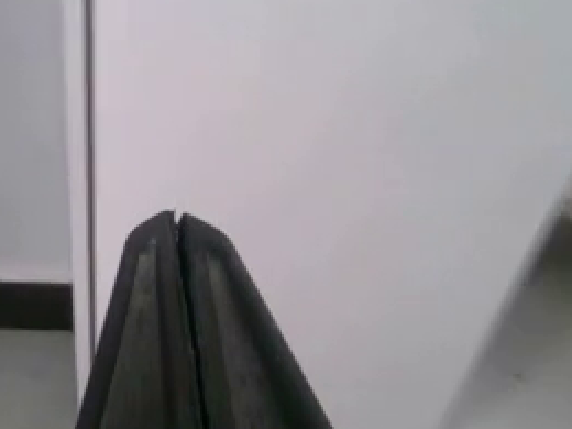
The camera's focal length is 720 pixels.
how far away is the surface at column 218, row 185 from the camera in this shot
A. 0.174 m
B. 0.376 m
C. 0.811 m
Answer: B
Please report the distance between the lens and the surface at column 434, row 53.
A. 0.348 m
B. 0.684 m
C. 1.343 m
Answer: A
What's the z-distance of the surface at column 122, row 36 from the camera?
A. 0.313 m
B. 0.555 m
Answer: A
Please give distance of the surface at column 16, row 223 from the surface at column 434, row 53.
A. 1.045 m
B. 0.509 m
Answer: B
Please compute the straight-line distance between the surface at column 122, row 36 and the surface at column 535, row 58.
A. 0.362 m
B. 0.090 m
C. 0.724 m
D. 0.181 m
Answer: D
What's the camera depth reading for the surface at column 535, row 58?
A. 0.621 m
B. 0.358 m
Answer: B
